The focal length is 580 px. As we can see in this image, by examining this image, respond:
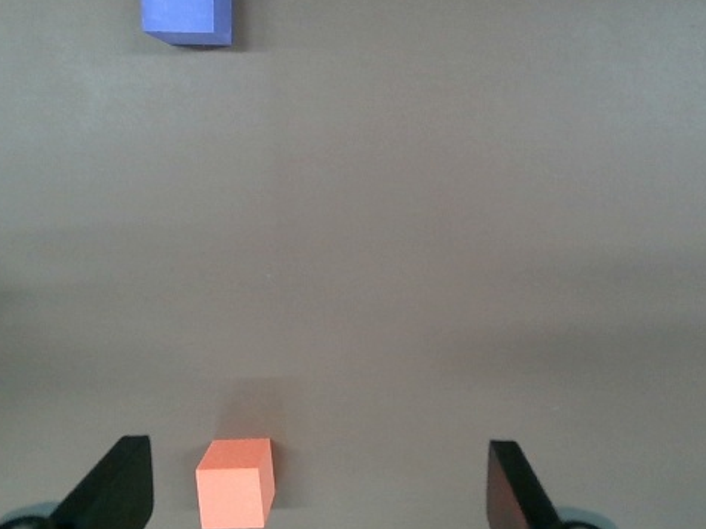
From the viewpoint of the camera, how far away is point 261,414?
60.0cm

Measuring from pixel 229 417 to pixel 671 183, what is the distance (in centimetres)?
49.6

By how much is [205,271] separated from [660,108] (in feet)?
1.511

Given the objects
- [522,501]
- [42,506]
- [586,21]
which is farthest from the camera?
[42,506]

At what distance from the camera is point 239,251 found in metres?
0.563

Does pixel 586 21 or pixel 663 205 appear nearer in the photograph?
pixel 586 21

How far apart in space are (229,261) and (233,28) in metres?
0.219

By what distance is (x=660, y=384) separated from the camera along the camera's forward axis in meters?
0.580

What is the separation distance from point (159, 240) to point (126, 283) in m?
0.056

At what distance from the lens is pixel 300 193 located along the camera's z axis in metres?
0.549

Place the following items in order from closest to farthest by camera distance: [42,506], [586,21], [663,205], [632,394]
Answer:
[586,21]
[663,205]
[632,394]
[42,506]

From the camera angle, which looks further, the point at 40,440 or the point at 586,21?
the point at 40,440

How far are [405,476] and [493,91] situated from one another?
400 millimetres

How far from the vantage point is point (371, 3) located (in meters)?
0.510

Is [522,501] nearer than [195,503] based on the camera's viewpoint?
Yes

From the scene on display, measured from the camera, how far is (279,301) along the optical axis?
573 mm

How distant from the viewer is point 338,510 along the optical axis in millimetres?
621

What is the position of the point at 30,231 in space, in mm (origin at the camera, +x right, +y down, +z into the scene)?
(-317, -32, 564)

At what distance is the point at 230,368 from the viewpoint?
1.934 feet

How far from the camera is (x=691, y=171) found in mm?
533

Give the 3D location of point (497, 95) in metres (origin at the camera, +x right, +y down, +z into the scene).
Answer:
(0.134, -0.157, 0.524)

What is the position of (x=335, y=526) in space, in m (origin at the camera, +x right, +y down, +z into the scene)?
(-0.018, 0.281, 0.625)

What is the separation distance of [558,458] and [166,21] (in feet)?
1.839
